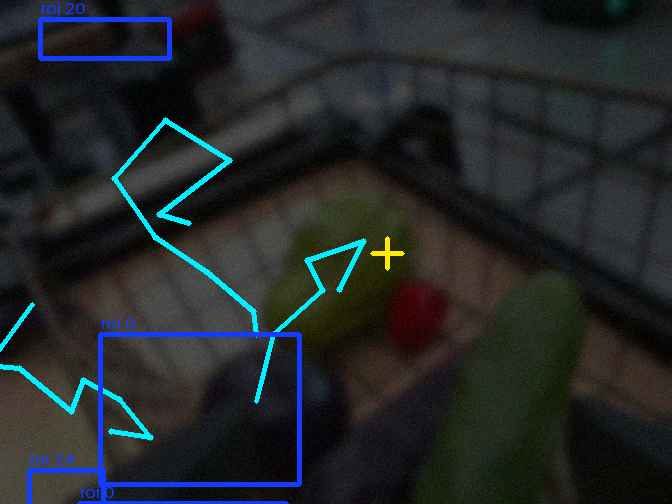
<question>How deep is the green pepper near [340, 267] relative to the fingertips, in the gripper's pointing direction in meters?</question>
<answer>0.224 m</answer>
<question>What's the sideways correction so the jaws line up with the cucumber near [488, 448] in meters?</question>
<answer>0.036 m to the right</answer>
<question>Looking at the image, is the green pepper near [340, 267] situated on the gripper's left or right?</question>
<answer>left</answer>
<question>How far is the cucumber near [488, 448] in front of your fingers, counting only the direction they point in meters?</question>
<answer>0.083 m</answer>
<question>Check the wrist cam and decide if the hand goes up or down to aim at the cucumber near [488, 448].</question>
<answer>down</answer>
